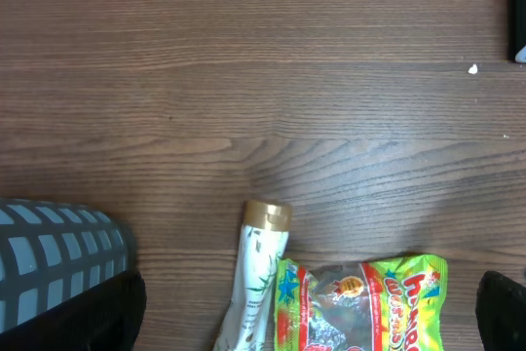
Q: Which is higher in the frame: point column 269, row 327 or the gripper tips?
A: In the frame, the gripper tips appear higher than point column 269, row 327.
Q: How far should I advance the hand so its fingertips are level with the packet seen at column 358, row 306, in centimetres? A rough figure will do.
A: About 15 centimetres.
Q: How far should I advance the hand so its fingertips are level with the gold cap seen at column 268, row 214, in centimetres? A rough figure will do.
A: About 18 centimetres.
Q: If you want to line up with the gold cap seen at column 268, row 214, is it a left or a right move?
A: For the gold cap seen at column 268, row 214, it's left.
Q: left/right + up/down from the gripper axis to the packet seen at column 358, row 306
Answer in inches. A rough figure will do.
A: To center the packet seen at column 358, row 306 on the tool axis, the gripper moves 2 inches right and 7 inches down.
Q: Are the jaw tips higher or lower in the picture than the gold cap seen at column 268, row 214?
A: The jaw tips are lower in the picture.
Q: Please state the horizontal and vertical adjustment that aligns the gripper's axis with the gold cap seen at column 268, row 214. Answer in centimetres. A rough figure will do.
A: It's 4 centimetres left and 9 centimetres down in the gripper's frame.
